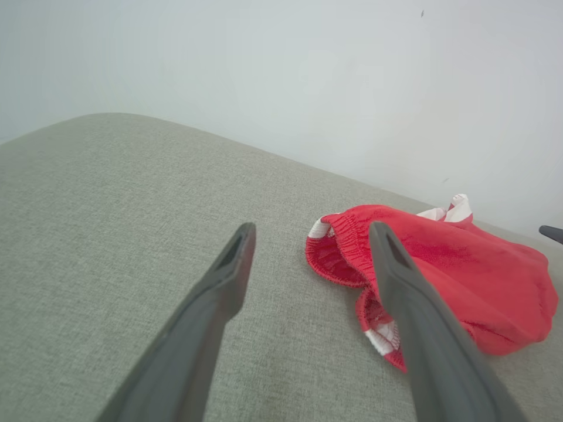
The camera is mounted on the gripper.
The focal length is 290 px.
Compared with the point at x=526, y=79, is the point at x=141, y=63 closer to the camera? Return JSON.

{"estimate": false}

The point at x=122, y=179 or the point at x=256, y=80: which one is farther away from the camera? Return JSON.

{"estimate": "point at x=256, y=80"}

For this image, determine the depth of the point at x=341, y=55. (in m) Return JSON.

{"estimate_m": 0.49}

